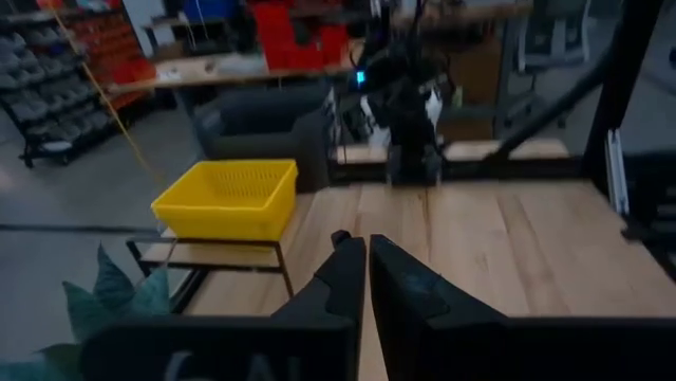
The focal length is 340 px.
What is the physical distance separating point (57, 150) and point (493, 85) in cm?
397.3

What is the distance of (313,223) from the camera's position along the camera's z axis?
2.361 feet

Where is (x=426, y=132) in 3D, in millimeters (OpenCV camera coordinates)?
(181, -128, 723)

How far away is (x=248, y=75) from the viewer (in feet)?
7.523

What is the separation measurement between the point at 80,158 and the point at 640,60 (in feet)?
13.818

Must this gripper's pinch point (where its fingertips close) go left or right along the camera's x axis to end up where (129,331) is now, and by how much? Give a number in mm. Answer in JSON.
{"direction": "left", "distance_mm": 32}

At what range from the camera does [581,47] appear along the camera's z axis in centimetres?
288.6

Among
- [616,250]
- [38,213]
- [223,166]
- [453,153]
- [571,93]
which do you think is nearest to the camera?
[223,166]

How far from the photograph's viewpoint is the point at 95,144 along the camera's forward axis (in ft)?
12.123

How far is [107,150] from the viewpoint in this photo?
348.3 centimetres

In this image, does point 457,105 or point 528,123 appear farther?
point 457,105

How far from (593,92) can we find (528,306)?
1.724 feet

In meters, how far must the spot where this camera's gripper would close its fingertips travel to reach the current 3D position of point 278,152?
0.395

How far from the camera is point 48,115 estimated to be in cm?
323.8

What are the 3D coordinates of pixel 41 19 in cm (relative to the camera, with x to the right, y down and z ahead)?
(-276.8, -160.7, 314.0)

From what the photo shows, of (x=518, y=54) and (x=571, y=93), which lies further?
(x=518, y=54)

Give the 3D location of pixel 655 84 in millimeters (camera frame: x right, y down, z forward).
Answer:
(2858, -990, 3073)

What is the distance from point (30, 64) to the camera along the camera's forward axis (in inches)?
120.15

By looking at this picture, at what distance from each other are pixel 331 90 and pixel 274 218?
0.260 metres

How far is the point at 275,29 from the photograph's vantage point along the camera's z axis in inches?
84.68

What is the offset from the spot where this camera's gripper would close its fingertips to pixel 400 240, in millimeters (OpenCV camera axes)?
(102, 69, 528)

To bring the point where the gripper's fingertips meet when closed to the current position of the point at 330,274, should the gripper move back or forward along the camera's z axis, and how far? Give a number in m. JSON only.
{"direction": "back", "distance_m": 0.033}

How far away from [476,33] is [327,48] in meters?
1.222

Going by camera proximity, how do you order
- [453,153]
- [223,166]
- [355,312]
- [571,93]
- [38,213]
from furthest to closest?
1. [38,213]
2. [453,153]
3. [571,93]
4. [223,166]
5. [355,312]

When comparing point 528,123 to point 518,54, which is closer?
point 528,123

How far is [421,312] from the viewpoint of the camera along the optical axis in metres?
0.062

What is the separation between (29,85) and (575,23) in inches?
189.18
